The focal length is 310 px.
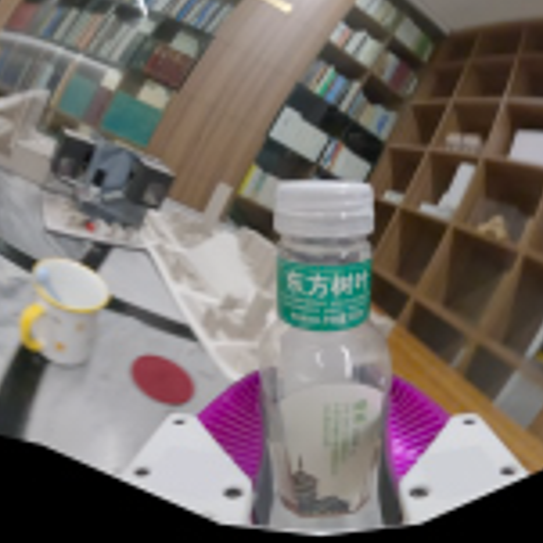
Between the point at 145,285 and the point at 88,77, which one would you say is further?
the point at 88,77

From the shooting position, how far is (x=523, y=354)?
61.26 inches

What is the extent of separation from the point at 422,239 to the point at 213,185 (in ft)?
5.459

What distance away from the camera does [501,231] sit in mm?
1364

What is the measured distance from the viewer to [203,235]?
1115 millimetres

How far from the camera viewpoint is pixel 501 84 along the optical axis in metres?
1.722

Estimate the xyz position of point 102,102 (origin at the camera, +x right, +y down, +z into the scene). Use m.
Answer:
(-1.299, -1.177, 1.794)

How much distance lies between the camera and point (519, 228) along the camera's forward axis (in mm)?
1297

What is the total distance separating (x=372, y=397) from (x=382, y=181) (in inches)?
107.79

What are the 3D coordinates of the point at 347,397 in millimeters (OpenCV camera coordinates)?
(25, 44, 100)

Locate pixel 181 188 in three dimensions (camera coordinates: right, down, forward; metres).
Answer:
(-0.666, -0.583, 2.165)

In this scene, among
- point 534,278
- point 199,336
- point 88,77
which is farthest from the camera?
point 88,77

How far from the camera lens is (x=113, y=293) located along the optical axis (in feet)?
1.640

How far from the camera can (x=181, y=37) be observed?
6.178 ft

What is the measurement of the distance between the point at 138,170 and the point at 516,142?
2.081 m

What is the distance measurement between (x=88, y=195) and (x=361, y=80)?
2.443 meters

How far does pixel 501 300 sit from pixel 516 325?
363 millimetres

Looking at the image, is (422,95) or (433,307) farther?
(422,95)

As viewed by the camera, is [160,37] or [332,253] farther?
[160,37]

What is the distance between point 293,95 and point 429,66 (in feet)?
4.502

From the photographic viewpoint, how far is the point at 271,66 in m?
1.984

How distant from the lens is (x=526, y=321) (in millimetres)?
1436

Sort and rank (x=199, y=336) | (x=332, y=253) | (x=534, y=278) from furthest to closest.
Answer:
(x=534, y=278), (x=199, y=336), (x=332, y=253)
